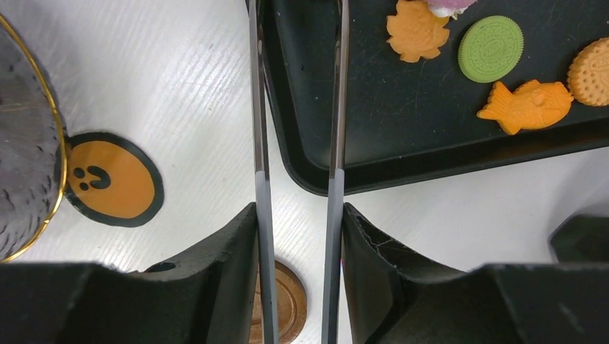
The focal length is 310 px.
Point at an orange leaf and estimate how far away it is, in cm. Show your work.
Pixel: (416, 32)
Opposite edges: (388, 31), (449, 31)
Size in the image = 449 − 388 = 61 px
True size ≈ 4.2 cm
Depth = focal length × true size ÷ size in the image = 310 × 4.2 ÷ 61 = 21.3 cm
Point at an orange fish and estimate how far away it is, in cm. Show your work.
Pixel: (528, 107)
Opposite edges: (524, 83), (526, 129)
Size in the image = √((526 − 524)² + (129 − 83)²) = 46 px
True size ≈ 3.4 cm
Depth = focal length × true size ÷ size in the image = 310 × 3.4 ÷ 46 = 22.9 cm
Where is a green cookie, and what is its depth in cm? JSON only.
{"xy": [491, 49], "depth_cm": 22.0}
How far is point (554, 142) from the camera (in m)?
0.232
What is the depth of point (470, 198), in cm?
26.4
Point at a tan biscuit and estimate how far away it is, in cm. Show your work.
Pixel: (592, 72)
Opposite edges: (587, 46), (587, 105)
Size in the image = 105 − 46 = 59 px
True size ≈ 4.2 cm
Depth = focal length × true size ÷ size in the image = 310 × 4.2 ÷ 59 = 22.1 cm
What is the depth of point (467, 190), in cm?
26.2
